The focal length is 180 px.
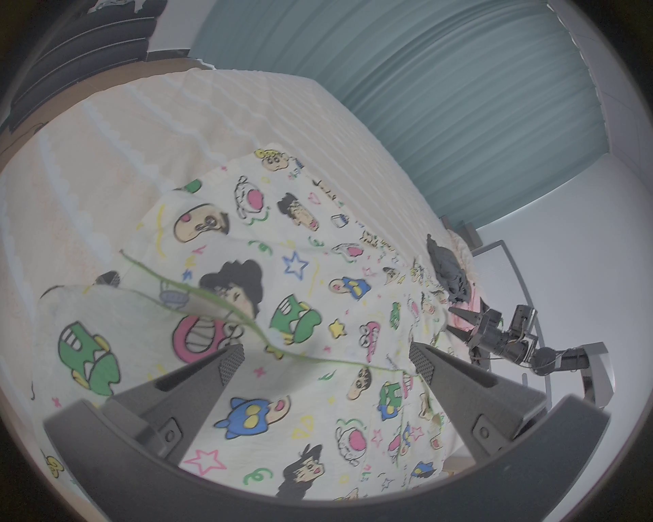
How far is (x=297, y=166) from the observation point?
0.25 meters

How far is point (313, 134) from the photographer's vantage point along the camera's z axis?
361 millimetres

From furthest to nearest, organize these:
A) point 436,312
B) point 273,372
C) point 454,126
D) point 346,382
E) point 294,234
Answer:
point 454,126 → point 436,312 → point 294,234 → point 346,382 → point 273,372

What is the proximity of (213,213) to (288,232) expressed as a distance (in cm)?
8.1

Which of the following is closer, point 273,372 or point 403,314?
point 273,372

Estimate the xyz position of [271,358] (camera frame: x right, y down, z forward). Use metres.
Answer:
(-0.042, 0.076, 0.122)

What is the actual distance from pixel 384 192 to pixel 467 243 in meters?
1.61

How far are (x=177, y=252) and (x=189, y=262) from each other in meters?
0.01

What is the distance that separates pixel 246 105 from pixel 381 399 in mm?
514

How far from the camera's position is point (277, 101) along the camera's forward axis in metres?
0.33

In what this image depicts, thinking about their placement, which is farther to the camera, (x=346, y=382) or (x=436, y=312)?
(x=436, y=312)

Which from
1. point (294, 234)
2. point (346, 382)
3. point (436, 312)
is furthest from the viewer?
point (436, 312)

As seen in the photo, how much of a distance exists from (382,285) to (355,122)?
3.055 ft

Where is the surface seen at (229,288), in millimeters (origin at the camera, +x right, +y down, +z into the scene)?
(-72, 20, 122)

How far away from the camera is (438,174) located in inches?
50.31

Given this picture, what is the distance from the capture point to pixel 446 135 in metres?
1.02

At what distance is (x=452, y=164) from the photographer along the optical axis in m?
1.17

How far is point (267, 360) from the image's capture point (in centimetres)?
12.0

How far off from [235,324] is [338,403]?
0.12 m

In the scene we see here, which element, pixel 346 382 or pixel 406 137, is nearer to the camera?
pixel 346 382

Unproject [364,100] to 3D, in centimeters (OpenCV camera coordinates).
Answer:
(28.6, -117.7, 99.1)

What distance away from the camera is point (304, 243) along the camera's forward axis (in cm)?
20.3

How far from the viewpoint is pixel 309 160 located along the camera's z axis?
290 mm
